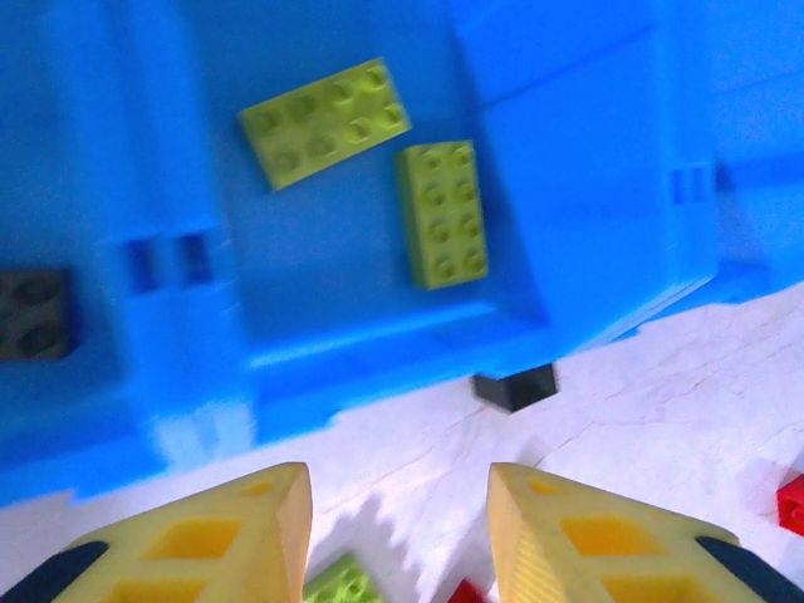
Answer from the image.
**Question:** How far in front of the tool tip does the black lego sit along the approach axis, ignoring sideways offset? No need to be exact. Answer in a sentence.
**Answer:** Looking down the gripper's axis, the fingertips are behind the black lego by 3 in.

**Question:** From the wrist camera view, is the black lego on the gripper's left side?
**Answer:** Yes

